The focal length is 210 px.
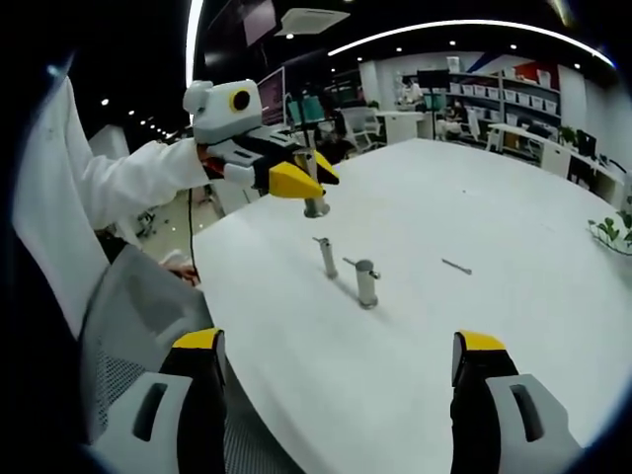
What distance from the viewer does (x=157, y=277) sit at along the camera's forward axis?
248 millimetres

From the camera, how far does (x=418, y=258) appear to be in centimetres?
29.7

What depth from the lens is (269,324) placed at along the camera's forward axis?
0.820 ft

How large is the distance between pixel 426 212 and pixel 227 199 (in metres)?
2.281

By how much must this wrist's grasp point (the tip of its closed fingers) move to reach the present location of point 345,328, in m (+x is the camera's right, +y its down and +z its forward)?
(0.014, 0.040, 0.104)

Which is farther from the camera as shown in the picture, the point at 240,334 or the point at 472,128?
the point at 472,128

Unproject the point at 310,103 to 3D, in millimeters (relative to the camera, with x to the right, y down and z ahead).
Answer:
(-186, -1346, 1711)

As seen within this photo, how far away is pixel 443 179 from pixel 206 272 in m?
0.636

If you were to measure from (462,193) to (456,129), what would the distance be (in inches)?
159.23

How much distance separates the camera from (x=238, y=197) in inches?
85.45

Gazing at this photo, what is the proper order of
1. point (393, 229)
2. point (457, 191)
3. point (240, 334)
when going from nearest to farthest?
point (240, 334) < point (393, 229) < point (457, 191)

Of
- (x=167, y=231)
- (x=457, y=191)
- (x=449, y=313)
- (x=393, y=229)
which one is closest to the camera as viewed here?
(x=449, y=313)

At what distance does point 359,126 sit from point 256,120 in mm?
2661

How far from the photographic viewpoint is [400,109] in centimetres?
402.3

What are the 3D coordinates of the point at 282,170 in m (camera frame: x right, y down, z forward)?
(-0.039, -0.059, 0.164)

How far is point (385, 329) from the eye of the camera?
21.7 cm

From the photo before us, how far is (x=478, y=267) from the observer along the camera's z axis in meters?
0.252

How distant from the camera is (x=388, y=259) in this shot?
1.014 feet

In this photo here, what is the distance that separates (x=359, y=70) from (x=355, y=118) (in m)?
3.647

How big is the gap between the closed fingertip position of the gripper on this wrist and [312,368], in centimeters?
10.4

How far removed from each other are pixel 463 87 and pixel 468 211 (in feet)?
16.966

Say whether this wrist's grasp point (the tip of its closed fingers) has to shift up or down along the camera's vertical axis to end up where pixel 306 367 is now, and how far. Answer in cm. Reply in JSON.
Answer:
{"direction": "down", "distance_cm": 7.5}

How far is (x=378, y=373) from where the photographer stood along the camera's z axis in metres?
0.176

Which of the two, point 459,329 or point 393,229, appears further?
point 393,229

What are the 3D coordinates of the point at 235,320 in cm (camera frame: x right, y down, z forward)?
(-13.4, 11.3, 26.2)

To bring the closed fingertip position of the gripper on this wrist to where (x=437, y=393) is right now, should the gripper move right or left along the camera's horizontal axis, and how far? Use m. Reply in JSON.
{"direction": "right", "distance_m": 0.100}

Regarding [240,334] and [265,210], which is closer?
[240,334]
